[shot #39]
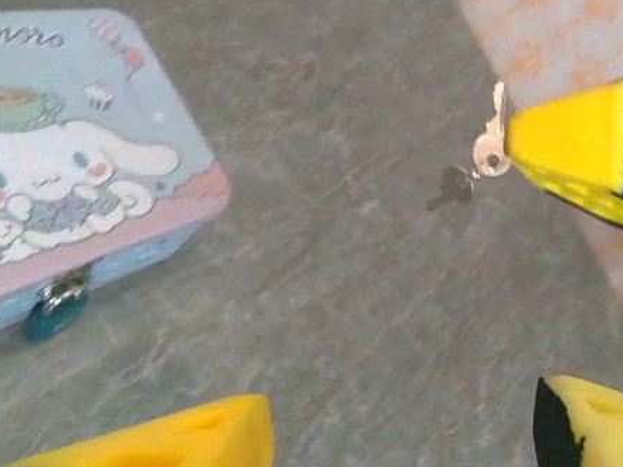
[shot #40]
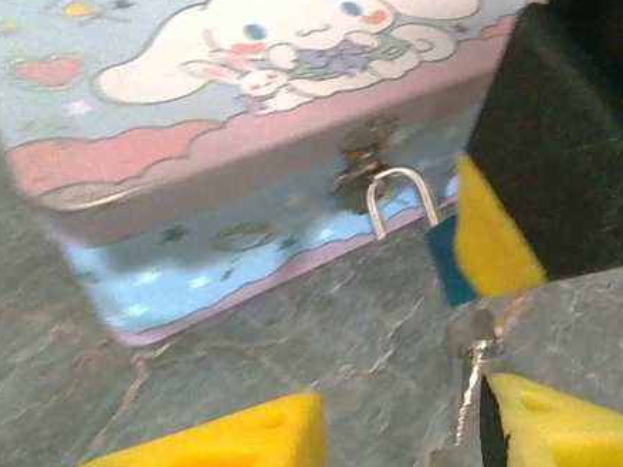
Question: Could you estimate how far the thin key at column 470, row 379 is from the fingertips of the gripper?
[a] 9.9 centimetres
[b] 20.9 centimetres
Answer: [a] 9.9 centimetres

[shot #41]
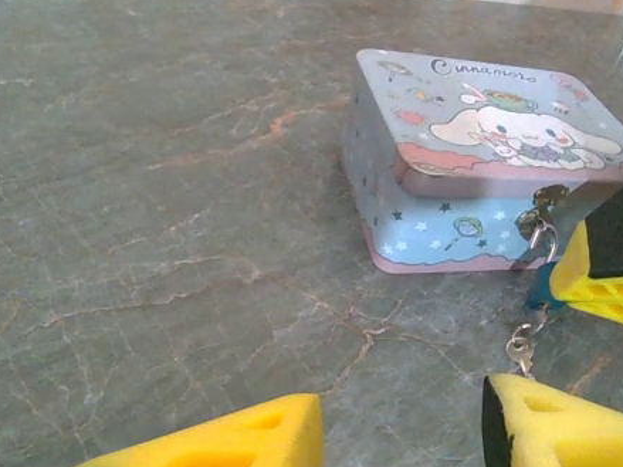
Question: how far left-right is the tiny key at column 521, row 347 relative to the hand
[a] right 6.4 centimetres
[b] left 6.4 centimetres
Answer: [a] right 6.4 centimetres

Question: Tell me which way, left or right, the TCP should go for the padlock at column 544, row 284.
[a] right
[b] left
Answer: [a] right

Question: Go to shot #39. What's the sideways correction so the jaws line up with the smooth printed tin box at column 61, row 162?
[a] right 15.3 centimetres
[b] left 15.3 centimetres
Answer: [b] left 15.3 centimetres

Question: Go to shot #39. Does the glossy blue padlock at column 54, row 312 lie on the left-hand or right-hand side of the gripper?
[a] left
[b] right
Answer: [a] left

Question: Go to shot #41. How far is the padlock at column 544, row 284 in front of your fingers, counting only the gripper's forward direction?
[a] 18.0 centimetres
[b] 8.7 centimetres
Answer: [a] 18.0 centimetres

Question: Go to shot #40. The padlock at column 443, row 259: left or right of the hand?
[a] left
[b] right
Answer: [b] right

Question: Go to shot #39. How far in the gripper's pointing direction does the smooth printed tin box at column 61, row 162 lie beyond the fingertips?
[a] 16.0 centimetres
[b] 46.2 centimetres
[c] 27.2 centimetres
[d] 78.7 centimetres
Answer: [a] 16.0 centimetres

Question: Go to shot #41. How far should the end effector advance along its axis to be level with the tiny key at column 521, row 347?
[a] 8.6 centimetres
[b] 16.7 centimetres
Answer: [b] 16.7 centimetres

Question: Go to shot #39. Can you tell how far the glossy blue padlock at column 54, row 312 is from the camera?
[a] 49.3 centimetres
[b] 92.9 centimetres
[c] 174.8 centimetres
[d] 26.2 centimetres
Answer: [d] 26.2 centimetres

